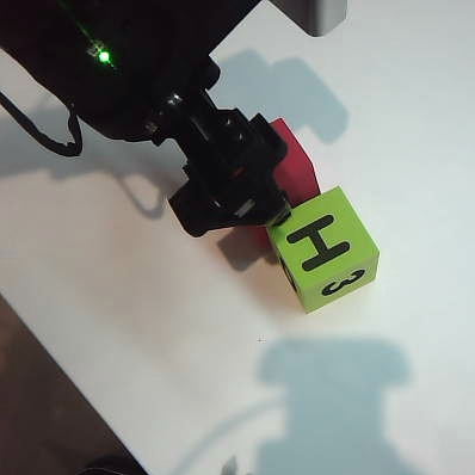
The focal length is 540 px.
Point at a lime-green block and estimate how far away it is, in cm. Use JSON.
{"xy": [326, 250], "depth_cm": 31.7}
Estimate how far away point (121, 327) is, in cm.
36.6
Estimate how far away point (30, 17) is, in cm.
19.0
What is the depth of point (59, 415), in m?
1.12
